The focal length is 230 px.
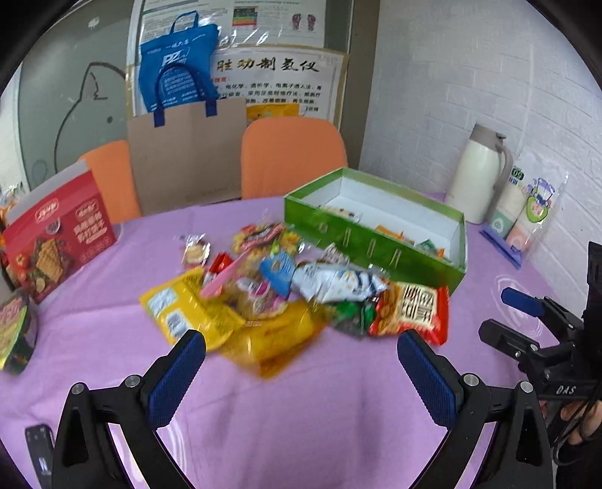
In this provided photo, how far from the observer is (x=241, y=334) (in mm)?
200

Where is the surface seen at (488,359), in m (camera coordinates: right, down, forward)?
(0.245, 0.125, 0.213)

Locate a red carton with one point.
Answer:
[57,233]

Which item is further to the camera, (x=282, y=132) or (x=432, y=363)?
(x=282, y=132)

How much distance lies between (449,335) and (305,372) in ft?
0.624

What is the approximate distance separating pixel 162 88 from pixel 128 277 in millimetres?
737

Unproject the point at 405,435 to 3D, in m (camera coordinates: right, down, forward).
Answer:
(0.098, 0.162, 0.160)

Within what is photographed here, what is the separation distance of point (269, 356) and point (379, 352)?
120 millimetres

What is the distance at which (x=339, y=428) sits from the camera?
0.169 meters

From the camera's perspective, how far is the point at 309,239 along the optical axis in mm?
359

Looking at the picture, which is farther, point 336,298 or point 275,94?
point 275,94

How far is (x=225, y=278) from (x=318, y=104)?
3.260ft

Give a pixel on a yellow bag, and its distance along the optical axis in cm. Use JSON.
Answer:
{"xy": [188, 305], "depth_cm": 22.1}

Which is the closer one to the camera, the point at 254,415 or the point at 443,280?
the point at 254,415

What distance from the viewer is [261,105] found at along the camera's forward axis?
806mm

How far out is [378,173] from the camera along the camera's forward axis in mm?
989

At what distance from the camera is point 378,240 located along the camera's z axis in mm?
286

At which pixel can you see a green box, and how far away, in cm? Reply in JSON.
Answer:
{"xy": [371, 246], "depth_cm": 29.8}

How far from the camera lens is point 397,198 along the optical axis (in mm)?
437

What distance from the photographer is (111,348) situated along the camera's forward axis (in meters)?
0.194

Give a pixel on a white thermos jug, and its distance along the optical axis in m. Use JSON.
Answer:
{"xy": [478, 176], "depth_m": 0.415}

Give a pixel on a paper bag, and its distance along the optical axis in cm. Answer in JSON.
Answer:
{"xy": [188, 158], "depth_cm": 64.9}

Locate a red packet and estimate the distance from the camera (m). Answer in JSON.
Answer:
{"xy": [412, 309], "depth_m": 0.239}
